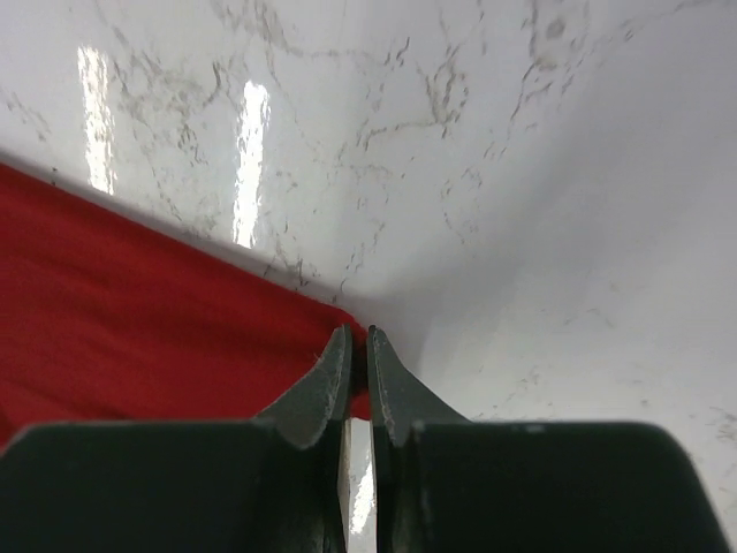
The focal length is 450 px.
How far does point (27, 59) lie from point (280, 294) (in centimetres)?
11.8

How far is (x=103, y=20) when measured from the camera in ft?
0.467

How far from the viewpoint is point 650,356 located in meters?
0.149

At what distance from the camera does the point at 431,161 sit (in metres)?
0.139

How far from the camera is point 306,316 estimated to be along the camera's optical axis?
0.166 meters

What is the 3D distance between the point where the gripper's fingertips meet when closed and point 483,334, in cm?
4.4

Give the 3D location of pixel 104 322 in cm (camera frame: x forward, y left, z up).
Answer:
(18.3, 10.8, -1.8)

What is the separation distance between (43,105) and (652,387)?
23.7 centimetres

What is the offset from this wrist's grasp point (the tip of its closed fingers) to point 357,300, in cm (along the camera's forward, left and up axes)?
(1.6, 0.1, 1.3)

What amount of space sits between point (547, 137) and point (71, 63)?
6.17 inches

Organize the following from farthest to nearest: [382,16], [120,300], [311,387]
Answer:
[120,300] > [382,16] > [311,387]

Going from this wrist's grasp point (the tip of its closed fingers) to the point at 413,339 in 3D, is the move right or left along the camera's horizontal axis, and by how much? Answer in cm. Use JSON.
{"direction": "right", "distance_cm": 1.9}

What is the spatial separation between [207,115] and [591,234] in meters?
0.128

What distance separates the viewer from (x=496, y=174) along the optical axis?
0.136 meters

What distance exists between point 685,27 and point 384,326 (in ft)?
0.401

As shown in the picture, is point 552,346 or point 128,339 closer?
point 552,346

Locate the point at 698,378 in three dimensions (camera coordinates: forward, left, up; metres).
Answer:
(0.149, -0.111, -0.034)

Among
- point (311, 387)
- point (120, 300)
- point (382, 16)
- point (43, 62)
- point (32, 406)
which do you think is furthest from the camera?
point (32, 406)

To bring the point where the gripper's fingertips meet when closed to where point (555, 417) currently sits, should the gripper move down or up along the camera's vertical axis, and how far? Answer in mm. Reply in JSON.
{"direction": "down", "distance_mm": 32}

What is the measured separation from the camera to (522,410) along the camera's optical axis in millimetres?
169

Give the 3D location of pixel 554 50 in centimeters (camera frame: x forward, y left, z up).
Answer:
(12.0, -5.0, 6.1)

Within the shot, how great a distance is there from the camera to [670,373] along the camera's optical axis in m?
0.150

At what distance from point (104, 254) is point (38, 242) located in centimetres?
2.9

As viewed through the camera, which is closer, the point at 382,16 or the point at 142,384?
the point at 382,16

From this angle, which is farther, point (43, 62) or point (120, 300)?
point (120, 300)

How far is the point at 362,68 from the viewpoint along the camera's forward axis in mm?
132

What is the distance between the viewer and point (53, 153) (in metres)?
0.167
